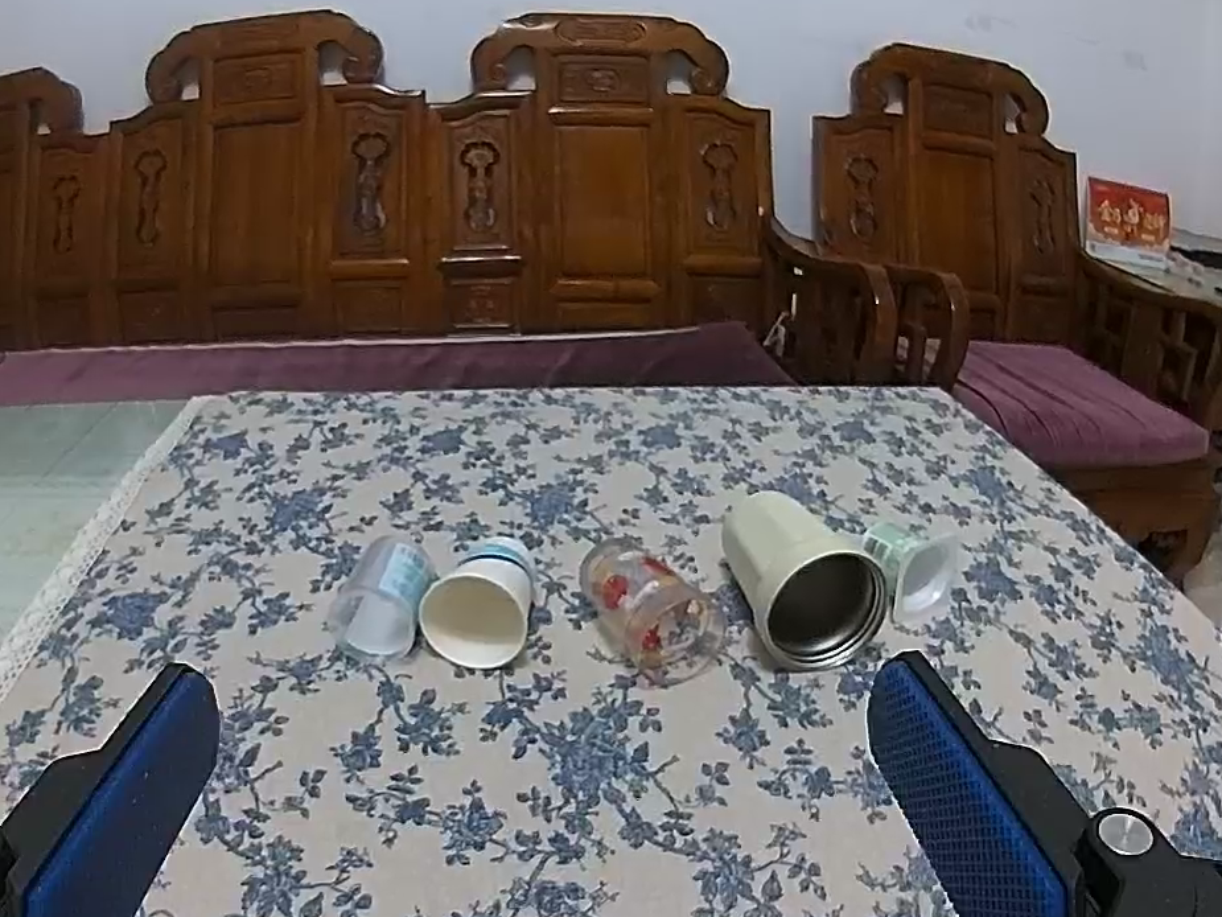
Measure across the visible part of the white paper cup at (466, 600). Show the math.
Physical size ~ 7.0 cm
Edges: (426, 593), (532, 612)
Apparent size = sqrt((532 - 426)**2 + (612 - 593)**2) = 108 px
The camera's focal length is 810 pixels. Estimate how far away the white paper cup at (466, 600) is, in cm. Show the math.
Distance = focal length * physical size / apparent size = 810 * 7.0 / 108 = 52.5 cm
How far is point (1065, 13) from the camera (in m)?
1.481
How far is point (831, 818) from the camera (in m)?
0.397
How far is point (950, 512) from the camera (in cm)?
71.7
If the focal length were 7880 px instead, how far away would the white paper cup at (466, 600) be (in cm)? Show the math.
Distance = focal length * physical size / apparent size = 7880 * 7.0 / 108 = 510.7 cm
